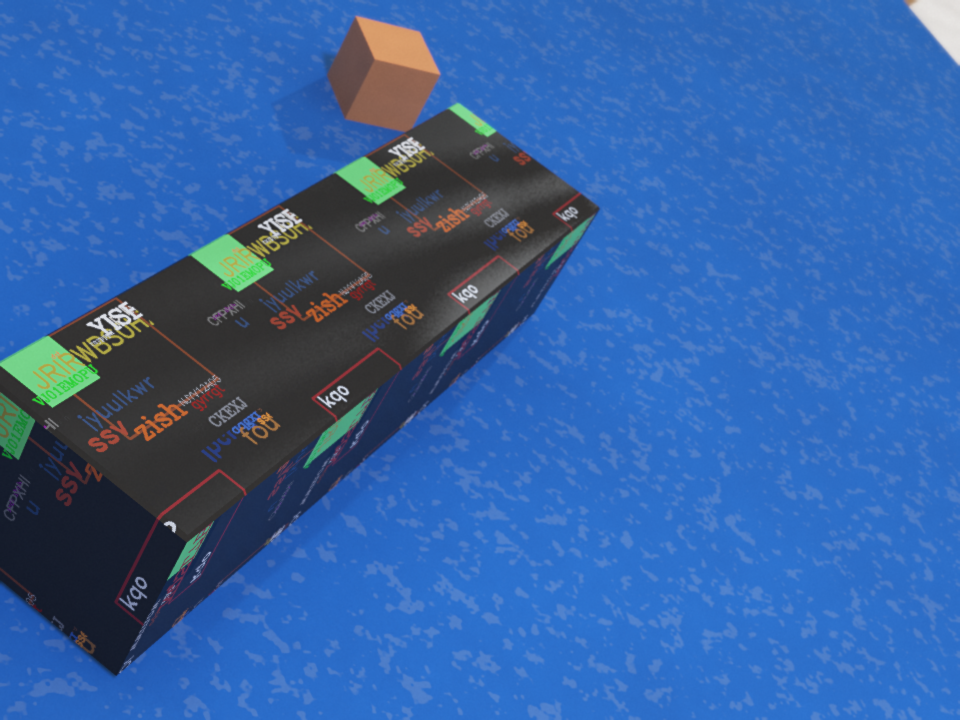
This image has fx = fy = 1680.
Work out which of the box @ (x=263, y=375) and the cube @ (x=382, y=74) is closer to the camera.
the box
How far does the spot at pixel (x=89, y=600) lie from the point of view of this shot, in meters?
About 0.316 meters from the camera.
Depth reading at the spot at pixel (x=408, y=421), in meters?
0.417 meters from the camera.
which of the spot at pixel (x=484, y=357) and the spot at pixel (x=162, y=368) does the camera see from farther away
The spot at pixel (x=484, y=357) is more distant.
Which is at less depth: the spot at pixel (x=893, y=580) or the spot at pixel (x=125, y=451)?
The spot at pixel (x=125, y=451) is nearer the lens.
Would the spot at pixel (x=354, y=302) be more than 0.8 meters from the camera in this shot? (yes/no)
no
